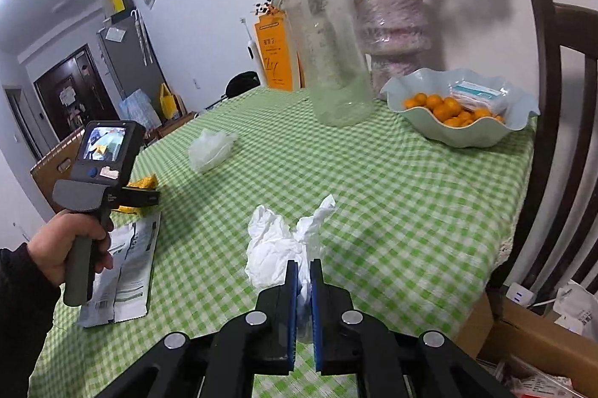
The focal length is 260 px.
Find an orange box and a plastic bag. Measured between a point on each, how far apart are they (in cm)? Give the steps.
Orange box: pixel (276, 55), depth ≈ 62.0 cm
Plastic bag: pixel (211, 146), depth ≈ 39.1 cm
Difference across the image ≈ 30.9 cm
Depth difference = 62.0 - 39.1 = 22.9 cm
Total distance = √(difference across the image² + depth difference²) = √(30.9² + 22.9²) = 38.5 cm
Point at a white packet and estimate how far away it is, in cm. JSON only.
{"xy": [130, 267], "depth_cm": 26.5}
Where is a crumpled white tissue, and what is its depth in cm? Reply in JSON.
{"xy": [281, 242], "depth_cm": 15.2}
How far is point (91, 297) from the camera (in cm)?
19.8
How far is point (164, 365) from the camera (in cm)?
5.1
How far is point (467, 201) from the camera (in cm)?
20.5
